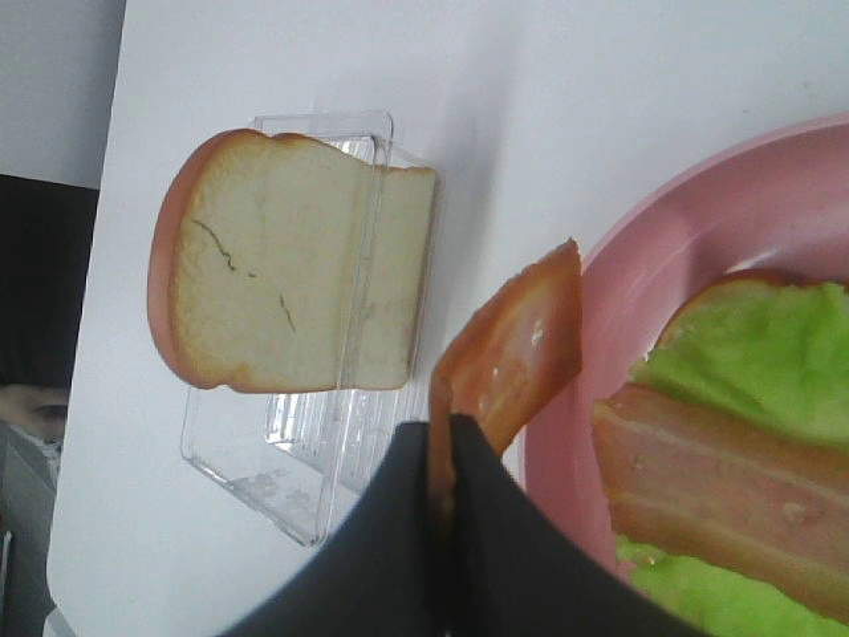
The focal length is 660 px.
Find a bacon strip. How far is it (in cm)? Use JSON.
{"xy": [703, 485], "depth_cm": 20.0}
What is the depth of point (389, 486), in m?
0.09
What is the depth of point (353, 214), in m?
0.28
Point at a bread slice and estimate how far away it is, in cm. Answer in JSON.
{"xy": [258, 255], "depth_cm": 25.0}
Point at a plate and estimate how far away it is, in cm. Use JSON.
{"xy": [764, 205], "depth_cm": 20.9}
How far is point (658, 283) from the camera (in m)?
0.23
